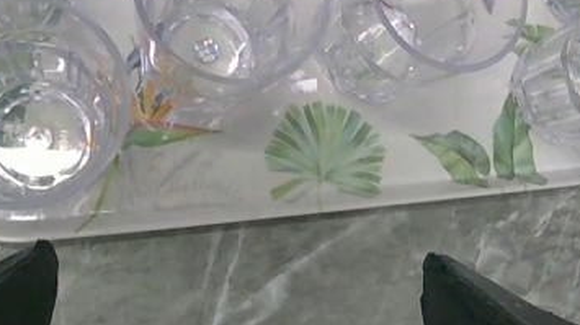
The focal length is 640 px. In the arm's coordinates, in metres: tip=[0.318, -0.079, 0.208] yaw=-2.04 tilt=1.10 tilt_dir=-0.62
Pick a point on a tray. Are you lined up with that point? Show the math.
Tray: at (232, 193)
Spot straight below the gripper: (144, 291)
Error right in the image ≈ 0.044 m
Error up in the image ≈ 0.053 m
Image right, in the arm's axes = (cos(yaw), sin(yaw)) = (cos(-2.04), sin(-2.04)) = (-0.452, -0.892)
Image up, in the arm's axes = (-sin(yaw), cos(yaw)) = (0.892, -0.452)
Move = error right × image right + error up × image up = 0.044 × (-0.452, -0.892) + 0.053 × (0.892, -0.452) = (0.027, -0.063) m
Goal = tip + move = (0.318, -0.079) + (0.027, -0.063) = (0.345, -0.142) m
Distance to move = √(0.027² + (-0.063)²) = 0.069 m
Lined up (within 0.02 m)? 0.069 ≥ 0.02, so no
